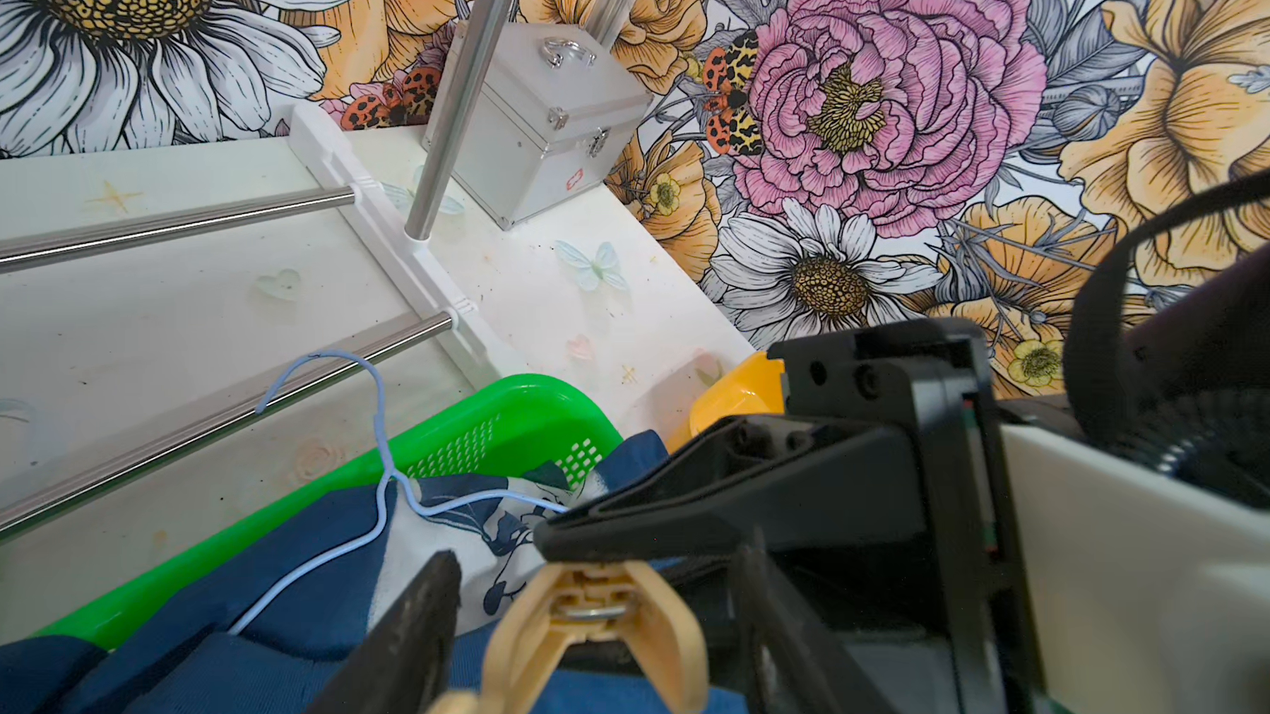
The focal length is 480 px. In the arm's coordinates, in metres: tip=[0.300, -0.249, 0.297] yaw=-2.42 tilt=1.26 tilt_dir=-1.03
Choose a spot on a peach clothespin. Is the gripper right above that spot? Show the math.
Peach clothespin: at (593, 607)
Spot straight below the gripper: (585, 588)
Gap right in the image: about 0.002 m
Gap up in the image: about -0.003 m
Image right, in the arm's axes = (cos(yaw), sin(yaw)) = (cos(-2.42), sin(-2.42)) = (-0.751, -0.661)
Image up, in the arm's axes = (-sin(yaw), cos(yaw)) = (0.661, -0.751)
Move = gap right * image right + gap up * image up = 0.002 * (-0.751, -0.661) + (-0.003) * (0.661, -0.751) = (-0.003, 0.001) m
Goal = tip + move = (0.300, -0.249) + (-0.003, 0.001) = (0.297, -0.248) m
Length of the move = sqrt((-0.003)^2 + 0.001^2) = 0.003 m
Lined up (within 0.02 m)? 0.003 < 0.02, so yes
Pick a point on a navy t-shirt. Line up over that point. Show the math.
Navy t-shirt: at (270, 676)
Spot straight below the gripper: (585, 588)
Gap right in the image: about -0.052 m
Gap up in the image: about -0.001 m
Image right, in the arm's axes = (cos(yaw), sin(yaw)) = (cos(-2.42), sin(-2.42)) = (-0.751, -0.661)
Image up, in the arm's axes = (-sin(yaw), cos(yaw)) = (0.661, -0.751)
Move = gap right * image right + gap up * image up = -0.052 * (-0.751, -0.661) + (-0.001) * (0.661, -0.751) = (0.038, 0.035) m
Goal = tip + move = (0.300, -0.249) + (0.038, 0.035) = (0.338, -0.214) m
Length of the move = sqrt(0.038^2 + 0.035^2) = 0.052 m
Lined up before the move (within 0.02 m)? 0.052 >= 0.02, so no
